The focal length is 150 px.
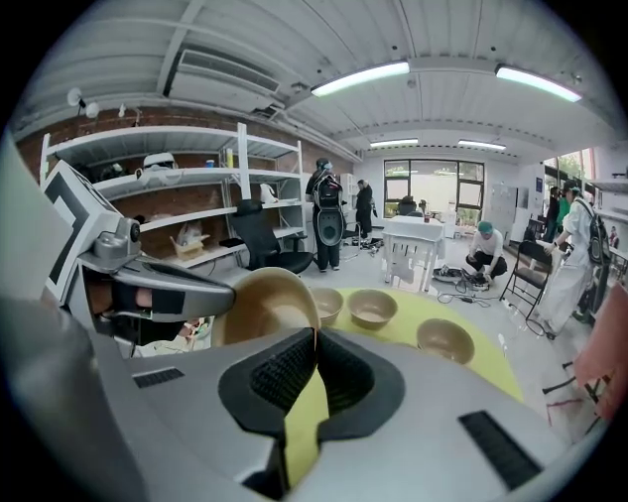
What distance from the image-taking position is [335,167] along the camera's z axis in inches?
167.33

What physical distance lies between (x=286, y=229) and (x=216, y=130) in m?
1.622

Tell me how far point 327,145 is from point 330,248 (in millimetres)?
2997

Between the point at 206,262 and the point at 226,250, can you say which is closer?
the point at 226,250

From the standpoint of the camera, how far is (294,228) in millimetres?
2441

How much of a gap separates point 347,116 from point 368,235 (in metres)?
3.179

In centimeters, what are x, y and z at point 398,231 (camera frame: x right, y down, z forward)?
(93.8, -22.0, 153.9)

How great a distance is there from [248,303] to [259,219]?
165.3 centimetres

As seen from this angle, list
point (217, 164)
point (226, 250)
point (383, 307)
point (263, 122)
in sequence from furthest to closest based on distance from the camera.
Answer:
point (263, 122) > point (217, 164) > point (226, 250) > point (383, 307)

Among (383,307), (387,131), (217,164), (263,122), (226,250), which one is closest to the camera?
(383,307)

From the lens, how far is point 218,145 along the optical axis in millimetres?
1537

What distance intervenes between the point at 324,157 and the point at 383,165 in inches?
93.64

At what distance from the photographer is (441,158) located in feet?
11.458

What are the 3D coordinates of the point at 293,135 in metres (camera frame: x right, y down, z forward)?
(-0.456, -2.491, 2.783)

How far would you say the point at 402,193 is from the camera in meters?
4.676

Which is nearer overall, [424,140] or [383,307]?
[383,307]

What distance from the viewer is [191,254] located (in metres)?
1.269

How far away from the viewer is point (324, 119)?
2.781m

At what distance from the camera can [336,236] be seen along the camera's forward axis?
202.6cm

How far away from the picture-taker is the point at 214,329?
0.137 m

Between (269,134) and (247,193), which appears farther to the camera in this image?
(269,134)

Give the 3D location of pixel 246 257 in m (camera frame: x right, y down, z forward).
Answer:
(-1.098, 0.102, 2.332)

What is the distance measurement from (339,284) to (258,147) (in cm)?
220.6
